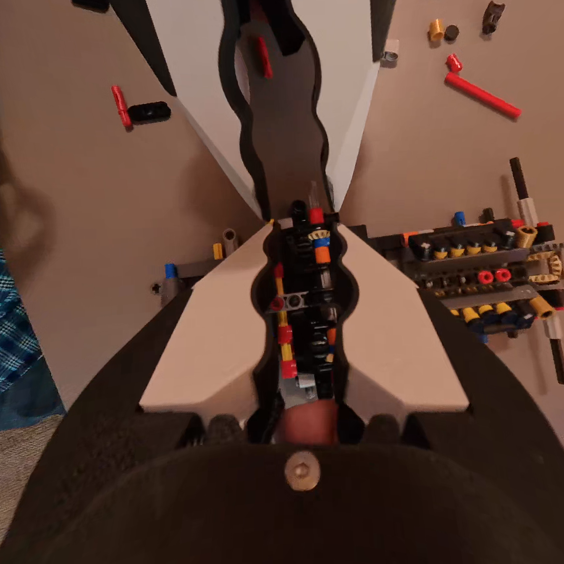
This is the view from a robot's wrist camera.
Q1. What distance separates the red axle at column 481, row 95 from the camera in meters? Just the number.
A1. 0.159

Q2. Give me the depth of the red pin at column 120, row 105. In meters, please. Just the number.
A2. 0.177

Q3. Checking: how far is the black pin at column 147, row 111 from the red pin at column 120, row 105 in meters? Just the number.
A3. 0.016

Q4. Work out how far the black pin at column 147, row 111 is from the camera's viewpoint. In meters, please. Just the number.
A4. 0.177

